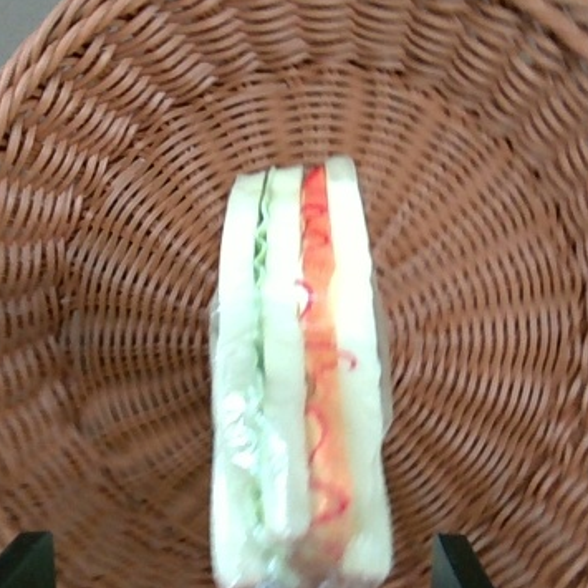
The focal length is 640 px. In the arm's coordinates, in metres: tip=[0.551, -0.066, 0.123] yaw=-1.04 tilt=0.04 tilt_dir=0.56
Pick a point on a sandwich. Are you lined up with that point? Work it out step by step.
Sandwich: pixel (302, 411)
Spot straight below the gripper: (248, 542)
Offset right in the image ~ 0.015 m
Offset up in the image ~ 0.029 m
Image right, in the arm's axes = (cos(yaw), sin(yaw)) = (cos(-1.04), sin(-1.04)) = (0.506, -0.862)
Image up, in the arm's axes = (-sin(yaw), cos(yaw)) = (0.862, 0.506)
Move = offset right * image right + offset up * image up = 0.015 * (0.506, -0.862) + 0.029 * (0.862, 0.506) = (0.033, 0.002) m
Goal = tip + move = (0.551, -0.066) + (0.033, 0.002) = (0.584, -0.064) m
Length of the move = sqrt(0.033**2 + 0.002**2) = 0.033 m
Lined up (within 0.02 m)? 0.033 >= 0.02, so no
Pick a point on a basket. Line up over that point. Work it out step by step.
Basket: pixel (45, 214)
Spot straight below the gripper: (248, 542)
Offset right in the image ~ -0.084 m
Offset up in the image ~ 0.090 m
Image right, in the arm's axes = (cos(yaw), sin(yaw)) = (cos(-1.04), sin(-1.04)) = (0.506, -0.862)
Image up, in the arm's axes = (-sin(yaw), cos(yaw)) = (0.862, 0.506)
Move = offset right * image right + offset up * image up = -0.084 * (0.506, -0.862) + 0.090 * (0.862, 0.506) = (0.035, 0.118) m
Goal = tip + move = (0.551, -0.066) + (0.035, 0.118) = (0.586, 0.052) m
Length of the move = sqrt(0.035**2 + 0.118**2) = 0.123 m
Lined up before moving (within 0.02 m)? 0.123 >= 0.02, so no
